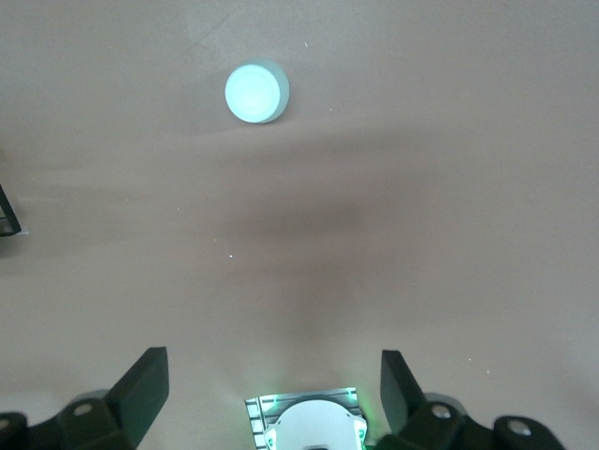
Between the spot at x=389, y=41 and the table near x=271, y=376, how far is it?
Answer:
About 0.54 meters.
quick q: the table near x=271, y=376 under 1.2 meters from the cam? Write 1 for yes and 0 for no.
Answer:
1
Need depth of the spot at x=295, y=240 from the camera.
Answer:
About 0.52 meters.
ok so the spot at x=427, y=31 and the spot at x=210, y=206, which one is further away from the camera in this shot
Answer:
The spot at x=210, y=206.
